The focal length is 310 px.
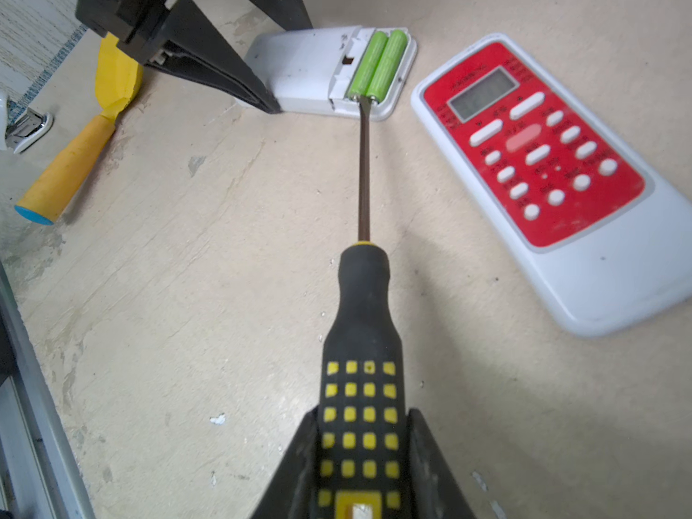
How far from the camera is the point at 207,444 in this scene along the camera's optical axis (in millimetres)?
163

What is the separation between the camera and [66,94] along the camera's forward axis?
0.394m

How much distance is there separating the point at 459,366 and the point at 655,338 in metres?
0.066

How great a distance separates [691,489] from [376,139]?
177 mm

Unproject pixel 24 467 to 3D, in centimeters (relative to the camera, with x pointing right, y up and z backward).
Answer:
(-20.5, -12.5, -21.6)

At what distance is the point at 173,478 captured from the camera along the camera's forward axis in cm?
16.5

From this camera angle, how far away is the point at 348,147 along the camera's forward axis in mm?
184

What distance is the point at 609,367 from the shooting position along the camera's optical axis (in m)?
0.105

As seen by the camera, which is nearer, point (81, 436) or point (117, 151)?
point (81, 436)

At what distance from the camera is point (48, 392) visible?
22.9 centimetres

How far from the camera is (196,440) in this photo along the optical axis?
166mm

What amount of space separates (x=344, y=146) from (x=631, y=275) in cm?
14.5

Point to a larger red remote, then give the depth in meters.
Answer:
(544,167), 0.118 meters

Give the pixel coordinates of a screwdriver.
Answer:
(362, 340)

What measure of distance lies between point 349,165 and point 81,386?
8.62 inches

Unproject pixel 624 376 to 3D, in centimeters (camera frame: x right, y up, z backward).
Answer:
(9.5, -3.7, -10.3)

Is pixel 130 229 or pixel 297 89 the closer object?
pixel 297 89

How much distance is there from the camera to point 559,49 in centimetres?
14.8

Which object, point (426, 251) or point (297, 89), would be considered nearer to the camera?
point (426, 251)
